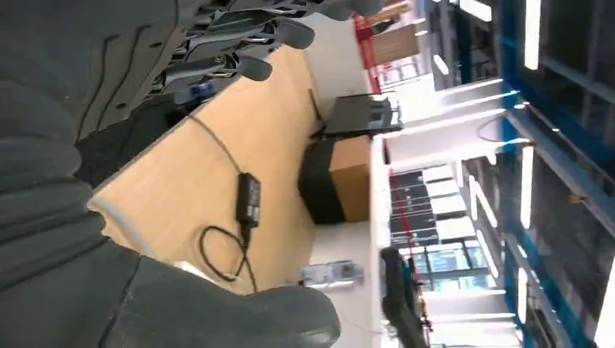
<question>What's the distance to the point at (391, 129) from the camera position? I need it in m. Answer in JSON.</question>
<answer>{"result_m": 1.204}</answer>
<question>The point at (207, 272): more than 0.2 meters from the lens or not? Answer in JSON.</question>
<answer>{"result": true}</answer>
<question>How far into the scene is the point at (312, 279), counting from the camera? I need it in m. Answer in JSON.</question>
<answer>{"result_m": 0.893}</answer>
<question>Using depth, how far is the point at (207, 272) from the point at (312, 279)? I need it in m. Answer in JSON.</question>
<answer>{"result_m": 0.437}</answer>
